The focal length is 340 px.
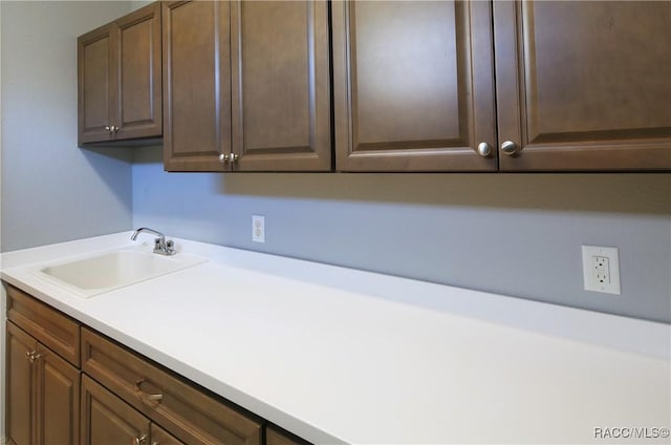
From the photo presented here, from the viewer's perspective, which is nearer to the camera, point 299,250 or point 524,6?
point 524,6

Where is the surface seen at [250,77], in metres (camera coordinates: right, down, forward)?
(-0.29, -0.49, 1.15)

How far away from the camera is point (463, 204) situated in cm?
109

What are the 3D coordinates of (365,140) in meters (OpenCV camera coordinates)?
(0.08, -0.23, 0.94)

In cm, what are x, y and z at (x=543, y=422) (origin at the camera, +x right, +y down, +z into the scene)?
(37, 36, 61)

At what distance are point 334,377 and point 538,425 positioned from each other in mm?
390

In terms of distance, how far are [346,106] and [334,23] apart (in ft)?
0.79

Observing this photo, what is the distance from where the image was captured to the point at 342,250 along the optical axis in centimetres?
134

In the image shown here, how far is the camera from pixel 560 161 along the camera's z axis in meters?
0.70

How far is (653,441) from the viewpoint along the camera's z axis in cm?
59

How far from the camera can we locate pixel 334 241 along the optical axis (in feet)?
4.46

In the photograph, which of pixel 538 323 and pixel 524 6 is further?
pixel 538 323

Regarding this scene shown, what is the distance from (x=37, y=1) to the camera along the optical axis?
171 centimetres

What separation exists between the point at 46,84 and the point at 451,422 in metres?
2.32

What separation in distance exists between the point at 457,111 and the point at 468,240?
45cm

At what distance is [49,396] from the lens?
4.31 feet

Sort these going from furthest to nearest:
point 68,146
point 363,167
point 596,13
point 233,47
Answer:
point 68,146 → point 233,47 → point 363,167 → point 596,13

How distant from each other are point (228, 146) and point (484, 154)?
0.86 meters

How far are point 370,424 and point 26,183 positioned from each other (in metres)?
2.03

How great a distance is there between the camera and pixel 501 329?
981mm

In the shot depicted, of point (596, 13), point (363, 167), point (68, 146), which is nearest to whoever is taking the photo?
point (596, 13)

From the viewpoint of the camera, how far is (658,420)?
62 centimetres

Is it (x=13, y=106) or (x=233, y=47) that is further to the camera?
(x=13, y=106)
